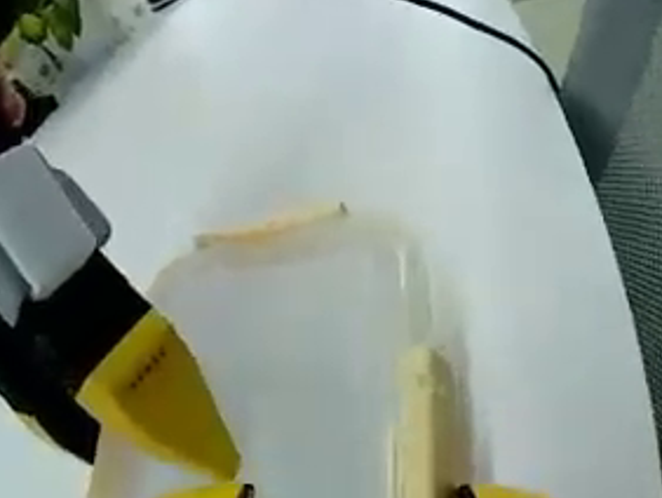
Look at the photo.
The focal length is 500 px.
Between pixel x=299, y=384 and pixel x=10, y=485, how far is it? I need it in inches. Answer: Around 9.1 in
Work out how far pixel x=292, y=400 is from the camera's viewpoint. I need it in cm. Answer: Around 21.9 cm
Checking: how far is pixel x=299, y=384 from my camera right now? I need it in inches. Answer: Around 8.8 in
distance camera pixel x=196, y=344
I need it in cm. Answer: Around 26.2 cm
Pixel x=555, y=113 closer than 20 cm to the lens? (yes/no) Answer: No
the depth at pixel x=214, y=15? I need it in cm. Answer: Around 56.2 cm
